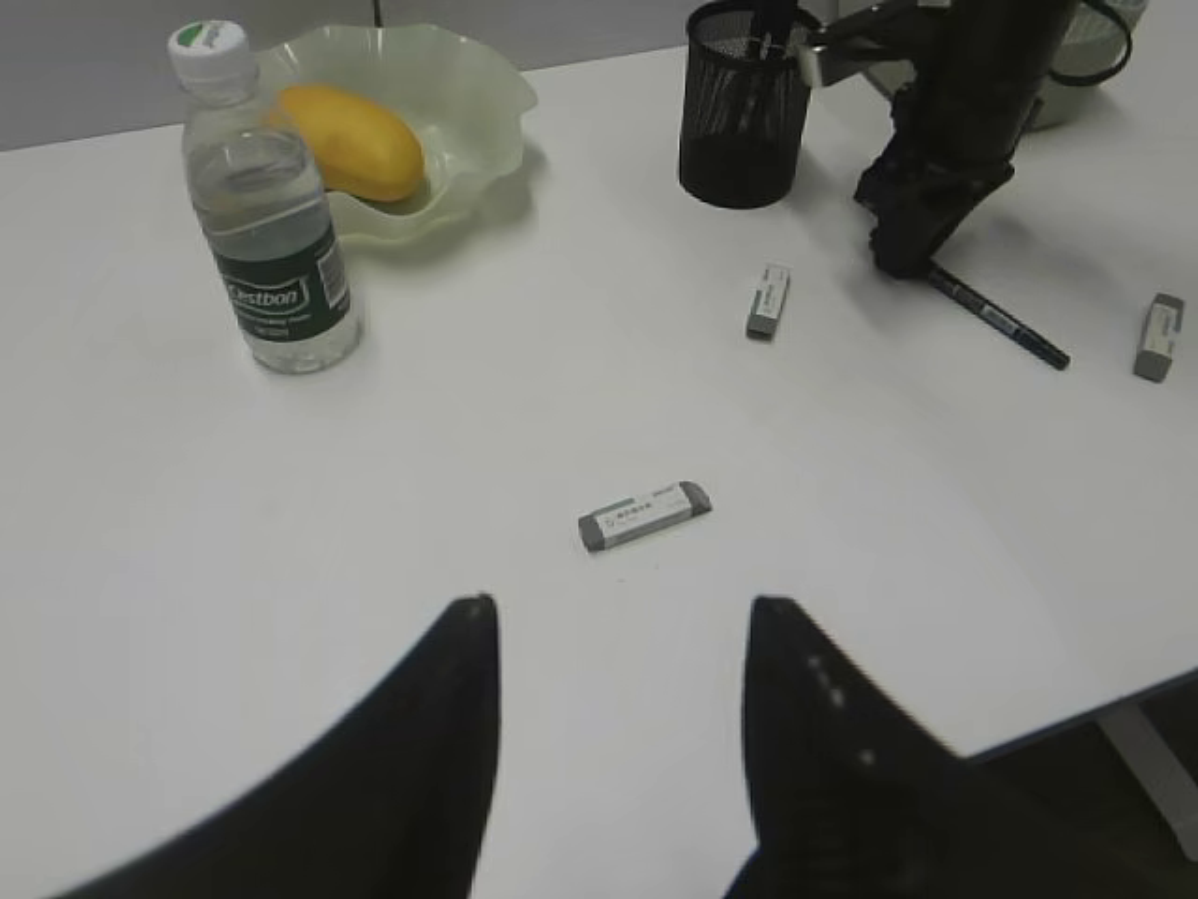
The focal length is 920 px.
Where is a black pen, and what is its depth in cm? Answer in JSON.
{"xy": [949, 285], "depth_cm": 56.9}
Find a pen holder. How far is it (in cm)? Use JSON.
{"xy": [745, 92], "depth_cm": 56.5}
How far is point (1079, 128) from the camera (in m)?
0.729
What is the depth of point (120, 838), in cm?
33.4
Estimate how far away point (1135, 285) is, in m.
0.593
